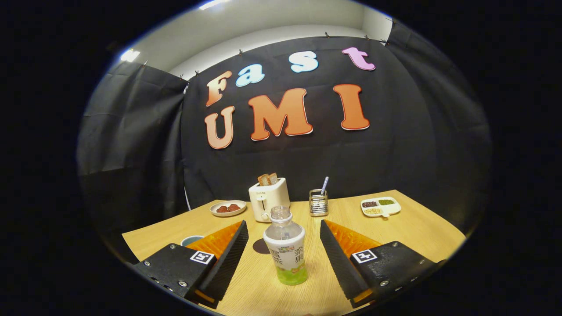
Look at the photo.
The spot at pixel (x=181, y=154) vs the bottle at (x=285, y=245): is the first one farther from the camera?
yes
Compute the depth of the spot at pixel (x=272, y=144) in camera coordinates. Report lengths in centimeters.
The depth is 73.5 cm.
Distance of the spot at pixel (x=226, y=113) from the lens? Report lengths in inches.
Somewhere near 32.7 in.
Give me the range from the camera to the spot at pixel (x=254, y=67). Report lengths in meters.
It's 0.786 m away.
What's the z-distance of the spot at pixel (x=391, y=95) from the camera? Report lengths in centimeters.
Roughly 53.3 cm.
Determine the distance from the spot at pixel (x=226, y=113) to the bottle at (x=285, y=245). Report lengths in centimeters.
approx 91.4 cm
